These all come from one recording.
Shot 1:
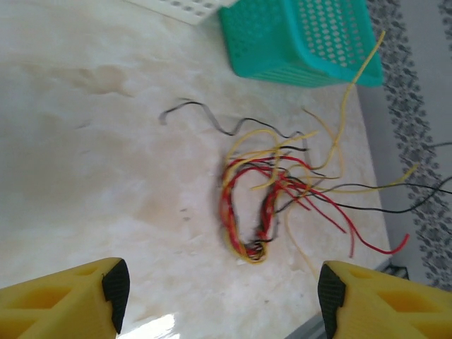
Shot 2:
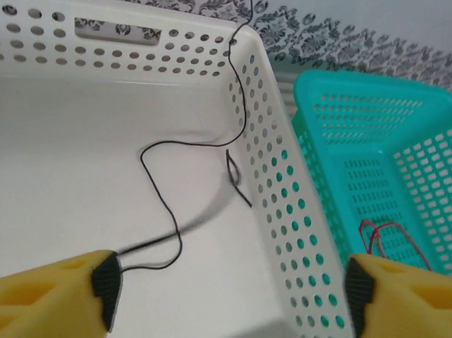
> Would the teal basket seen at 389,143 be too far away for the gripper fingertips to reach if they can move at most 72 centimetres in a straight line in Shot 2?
No.
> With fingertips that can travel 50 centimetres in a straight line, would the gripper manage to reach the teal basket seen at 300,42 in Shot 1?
Yes.
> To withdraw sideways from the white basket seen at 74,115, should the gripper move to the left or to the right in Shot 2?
Right.
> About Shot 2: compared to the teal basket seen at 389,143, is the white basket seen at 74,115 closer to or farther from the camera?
Closer.
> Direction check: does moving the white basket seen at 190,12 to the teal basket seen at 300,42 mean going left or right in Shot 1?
Right.
